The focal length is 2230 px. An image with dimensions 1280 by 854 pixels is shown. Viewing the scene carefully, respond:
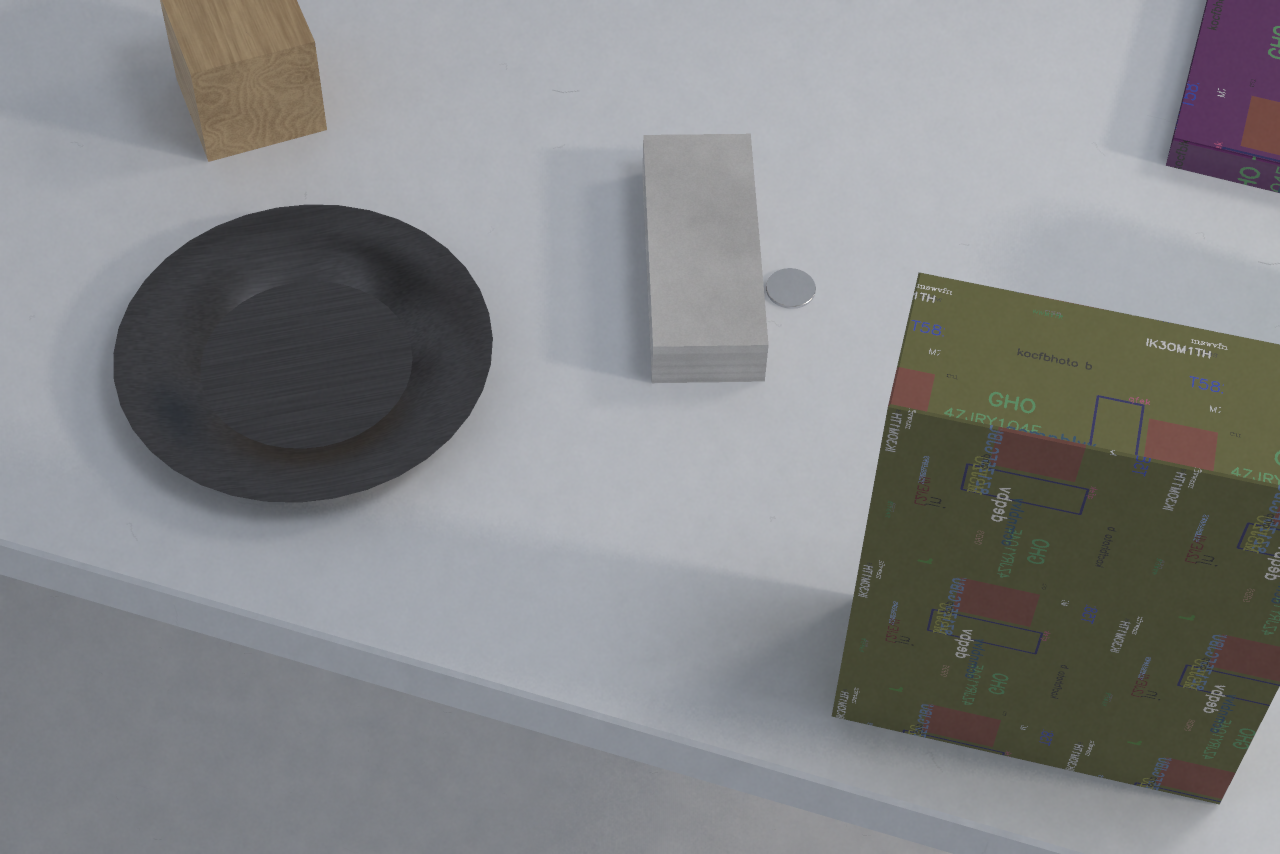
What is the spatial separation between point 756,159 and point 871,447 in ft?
0.57

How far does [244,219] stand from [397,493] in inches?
6.34

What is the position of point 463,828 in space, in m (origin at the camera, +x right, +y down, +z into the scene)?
(-0.134, 0.305, 1.695)

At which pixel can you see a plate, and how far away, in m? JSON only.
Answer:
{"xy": [302, 353], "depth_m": 0.995}

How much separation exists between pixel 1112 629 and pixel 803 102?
15.30 inches

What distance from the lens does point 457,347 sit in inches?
38.91

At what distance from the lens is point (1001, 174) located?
1071 mm

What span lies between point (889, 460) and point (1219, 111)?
410 millimetres

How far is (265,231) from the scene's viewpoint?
3.359 feet

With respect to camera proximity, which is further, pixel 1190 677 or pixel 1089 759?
pixel 1089 759

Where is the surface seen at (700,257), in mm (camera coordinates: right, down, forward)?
(27, -76, 1003)

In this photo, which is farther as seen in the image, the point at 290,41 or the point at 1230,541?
the point at 290,41

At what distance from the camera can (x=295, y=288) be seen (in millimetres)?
1017

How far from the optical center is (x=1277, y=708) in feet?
2.96

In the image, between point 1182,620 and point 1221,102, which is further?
point 1221,102

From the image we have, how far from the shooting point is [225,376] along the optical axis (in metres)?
0.99

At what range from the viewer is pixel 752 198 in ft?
3.36

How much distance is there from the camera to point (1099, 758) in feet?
2.86

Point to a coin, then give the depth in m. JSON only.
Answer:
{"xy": [790, 288], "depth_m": 1.025}
